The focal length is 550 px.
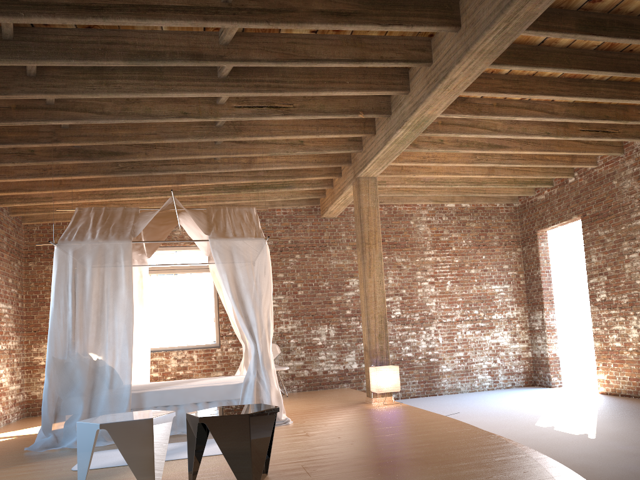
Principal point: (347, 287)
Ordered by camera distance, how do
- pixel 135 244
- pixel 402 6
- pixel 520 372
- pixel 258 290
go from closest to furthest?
1. pixel 402 6
2. pixel 258 290
3. pixel 135 244
4. pixel 520 372

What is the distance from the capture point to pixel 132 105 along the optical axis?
5.51 meters

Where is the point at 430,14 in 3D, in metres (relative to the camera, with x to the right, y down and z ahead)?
(0.67, -2.21, 4.46)

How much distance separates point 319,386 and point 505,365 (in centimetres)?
374

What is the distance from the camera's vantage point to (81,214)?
6570mm

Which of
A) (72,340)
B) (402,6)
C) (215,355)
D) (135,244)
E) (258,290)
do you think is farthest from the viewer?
(215,355)

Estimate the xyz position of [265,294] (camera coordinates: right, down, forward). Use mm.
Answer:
(-933, 80, 6314)

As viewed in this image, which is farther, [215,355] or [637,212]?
[215,355]

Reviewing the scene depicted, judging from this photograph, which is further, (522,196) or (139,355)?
(522,196)

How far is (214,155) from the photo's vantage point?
22.4 ft

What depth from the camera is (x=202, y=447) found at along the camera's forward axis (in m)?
3.73

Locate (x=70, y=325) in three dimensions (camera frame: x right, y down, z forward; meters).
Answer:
(-2.84, 0.39, 5.67)

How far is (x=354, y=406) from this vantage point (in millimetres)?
7243

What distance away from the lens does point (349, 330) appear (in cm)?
1012

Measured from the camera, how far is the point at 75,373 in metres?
5.67

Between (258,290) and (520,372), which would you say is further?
(520,372)

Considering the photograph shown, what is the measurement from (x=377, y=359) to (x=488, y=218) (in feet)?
16.2

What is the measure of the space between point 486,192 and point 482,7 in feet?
21.1

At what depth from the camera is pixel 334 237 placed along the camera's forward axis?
403 inches

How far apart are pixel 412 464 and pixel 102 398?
3.52 metres

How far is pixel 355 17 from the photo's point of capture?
169 inches

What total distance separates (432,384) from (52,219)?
23.7 ft

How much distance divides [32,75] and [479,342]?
8501mm
